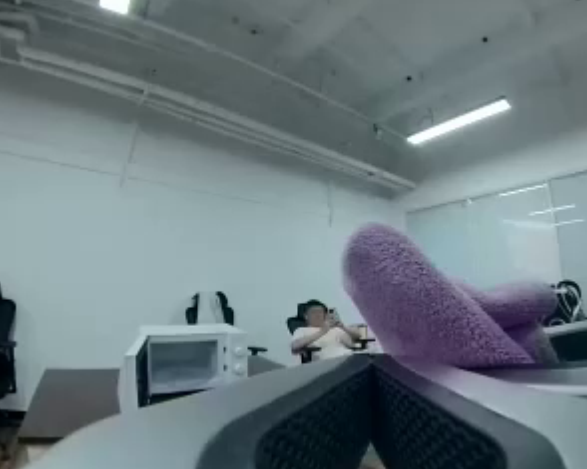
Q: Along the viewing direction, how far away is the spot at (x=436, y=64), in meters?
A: 3.02m
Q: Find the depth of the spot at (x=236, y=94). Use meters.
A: 3.17m
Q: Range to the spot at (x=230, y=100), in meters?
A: 3.13m
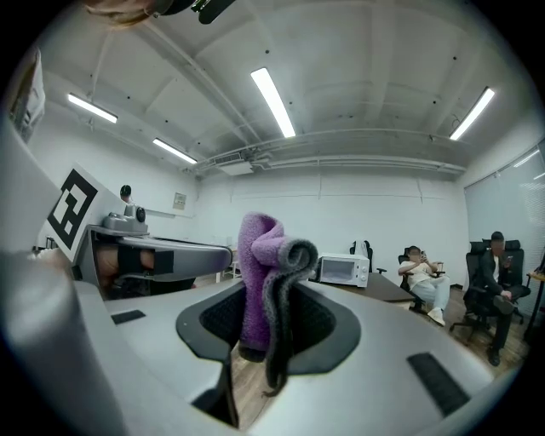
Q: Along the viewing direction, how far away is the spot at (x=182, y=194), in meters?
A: 4.15m
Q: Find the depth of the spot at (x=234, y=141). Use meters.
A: 3.10m
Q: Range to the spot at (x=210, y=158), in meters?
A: 3.08m
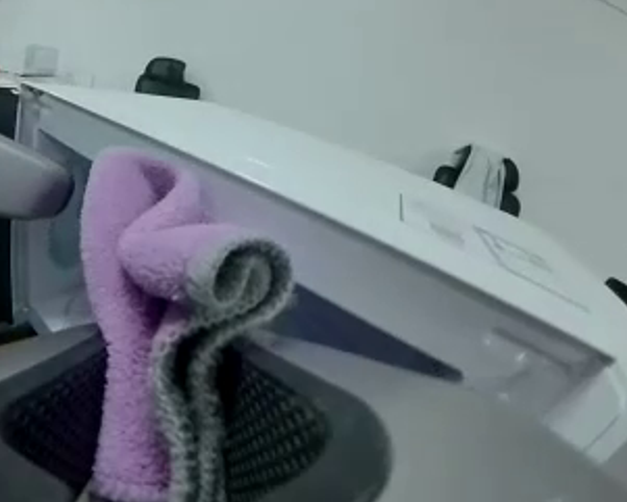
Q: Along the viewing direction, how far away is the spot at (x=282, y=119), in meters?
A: 1.76m
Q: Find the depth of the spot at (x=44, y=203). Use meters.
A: 0.08m
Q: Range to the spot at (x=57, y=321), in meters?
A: 0.22m
